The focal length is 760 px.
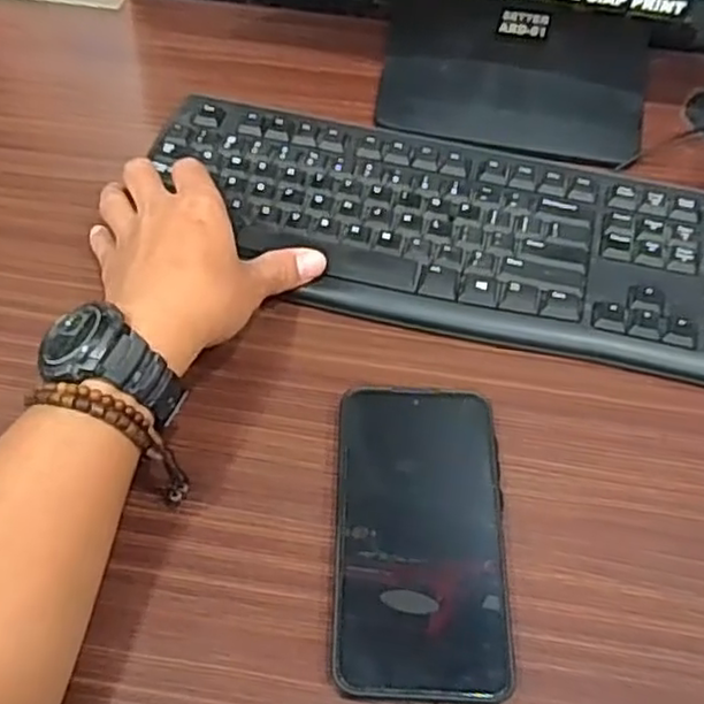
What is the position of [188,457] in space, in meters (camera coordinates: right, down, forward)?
(-0.087, 0.056, 0.389)

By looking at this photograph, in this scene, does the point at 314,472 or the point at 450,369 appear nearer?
the point at 314,472

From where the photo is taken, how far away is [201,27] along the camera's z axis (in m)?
0.651

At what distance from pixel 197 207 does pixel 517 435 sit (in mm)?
207

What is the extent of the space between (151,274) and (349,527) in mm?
155

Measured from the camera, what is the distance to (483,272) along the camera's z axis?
0.460 metres

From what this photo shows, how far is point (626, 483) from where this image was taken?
1.318ft

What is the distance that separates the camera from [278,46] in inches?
25.51

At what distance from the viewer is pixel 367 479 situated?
37.4 cm

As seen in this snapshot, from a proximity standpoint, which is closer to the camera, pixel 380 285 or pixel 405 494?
pixel 405 494

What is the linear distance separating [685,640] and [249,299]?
0.882 ft

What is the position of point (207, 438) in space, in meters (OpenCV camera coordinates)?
(-0.078, 0.047, 0.398)

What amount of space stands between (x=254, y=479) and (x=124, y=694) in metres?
0.122

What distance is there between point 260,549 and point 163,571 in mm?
48

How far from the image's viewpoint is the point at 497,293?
0.452 meters

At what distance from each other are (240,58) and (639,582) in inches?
19.17

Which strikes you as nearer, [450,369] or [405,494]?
[405,494]

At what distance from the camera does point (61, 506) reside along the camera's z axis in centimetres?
29.6

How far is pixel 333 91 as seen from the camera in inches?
23.74

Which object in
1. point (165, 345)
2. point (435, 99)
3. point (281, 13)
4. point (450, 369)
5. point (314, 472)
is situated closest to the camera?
point (165, 345)

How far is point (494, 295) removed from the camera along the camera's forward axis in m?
0.451

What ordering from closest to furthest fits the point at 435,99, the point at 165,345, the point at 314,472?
the point at 165,345 < the point at 314,472 < the point at 435,99

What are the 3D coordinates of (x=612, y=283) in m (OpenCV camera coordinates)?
(0.151, -0.037, 0.462)
